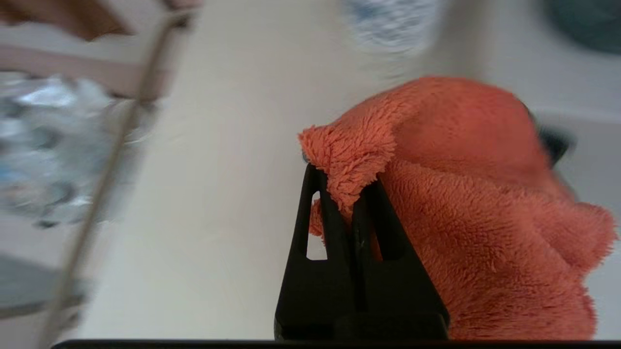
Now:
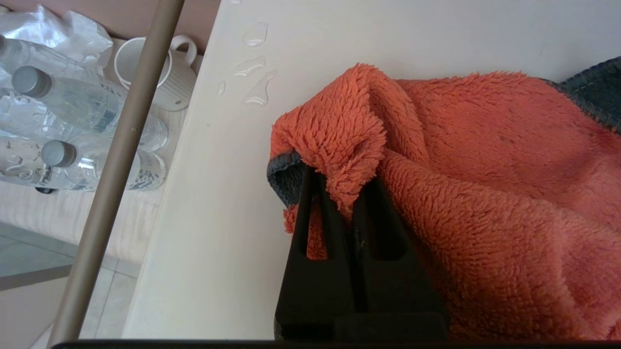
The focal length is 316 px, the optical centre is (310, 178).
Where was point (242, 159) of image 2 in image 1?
[178, 199]
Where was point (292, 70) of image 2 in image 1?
[207, 151]
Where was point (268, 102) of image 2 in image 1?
[193, 168]
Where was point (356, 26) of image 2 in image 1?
[242, 128]
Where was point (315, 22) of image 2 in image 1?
[221, 125]
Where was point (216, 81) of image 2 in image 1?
[167, 156]
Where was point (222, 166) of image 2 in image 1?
[167, 203]
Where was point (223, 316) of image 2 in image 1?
[161, 289]
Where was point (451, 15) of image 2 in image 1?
[291, 122]
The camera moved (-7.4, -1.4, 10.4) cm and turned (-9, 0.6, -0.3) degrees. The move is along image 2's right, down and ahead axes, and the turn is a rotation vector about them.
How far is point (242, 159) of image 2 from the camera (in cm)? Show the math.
Match in image 1: (178, 199)
Lens distortion: small
Corrected for the turn = (178, 199) rotated by (9, -0.6, 0.3) degrees = (174, 149)
Shift in x = 174 - 242 = -68 px
Pixels from centre = 174 - 310 = -136 px
Depth = (focal length * move right - pixels from centre * move ahead) / shift = (316 * (-7.4) - (-136) * 10.4) / (-68) = (-2338.4 - (-1414.4)) / (-68) = -924 / (-68) = 13.6 cm
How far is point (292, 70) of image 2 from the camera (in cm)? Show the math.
Match in image 1: (207, 151)
Lens distortion: small
Corrected for the turn = (207, 151) rotated by (9, -0.6, 0.3) degrees = (201, 99)
Shift in x = 201 - 292 = -91 px
Pixels from centre = 201 - 310 = -109 px
Depth = (focal length * move right - pixels from centre * move ahead) / shift = (316 * (-7.4) - (-109) * 10.4) / (-91) = (-2338.4 - (-1133.6)) / (-91) = -1204.8 / (-91) = 13.2 cm
